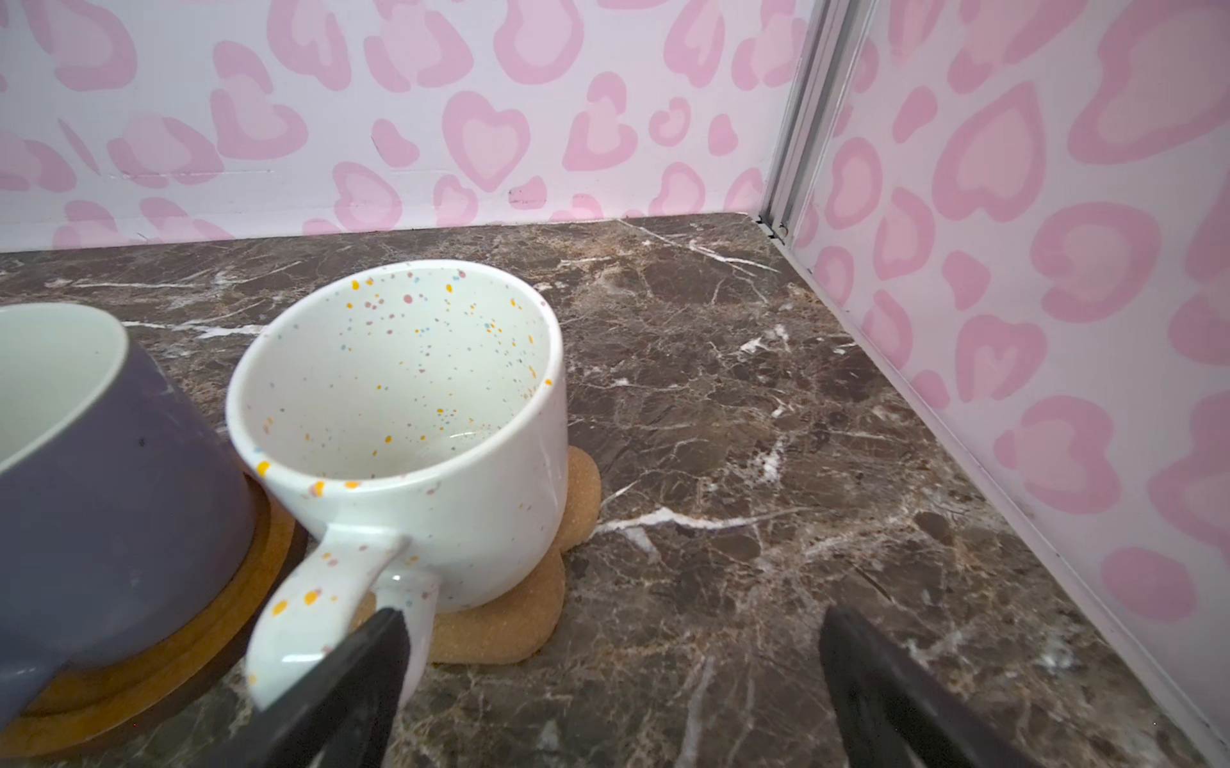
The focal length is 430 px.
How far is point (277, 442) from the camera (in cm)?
11.6
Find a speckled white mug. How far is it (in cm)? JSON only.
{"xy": [412, 411], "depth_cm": 18.4}
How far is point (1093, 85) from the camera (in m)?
0.22
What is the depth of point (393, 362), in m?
0.17
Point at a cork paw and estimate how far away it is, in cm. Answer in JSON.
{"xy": [507, 618], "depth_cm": 16.6}
